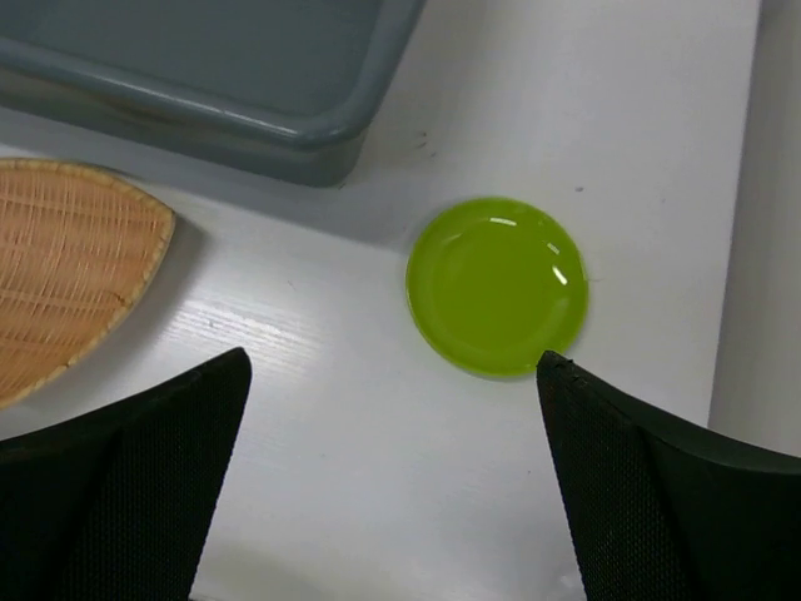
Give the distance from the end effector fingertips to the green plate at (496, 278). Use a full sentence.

The gap between the jaw tips and the green plate is about 27.1 centimetres.

